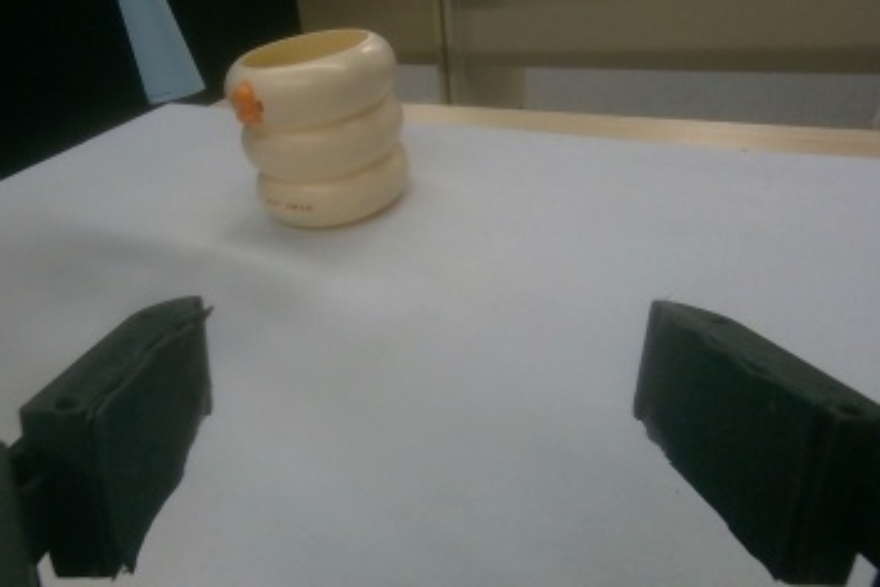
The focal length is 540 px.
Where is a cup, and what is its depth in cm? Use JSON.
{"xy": [326, 128], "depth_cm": 30.4}
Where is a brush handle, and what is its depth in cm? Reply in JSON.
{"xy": [150, 48], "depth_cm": 27.6}
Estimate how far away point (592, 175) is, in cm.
34.6
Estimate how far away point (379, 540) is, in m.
0.176
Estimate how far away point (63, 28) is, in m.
0.641
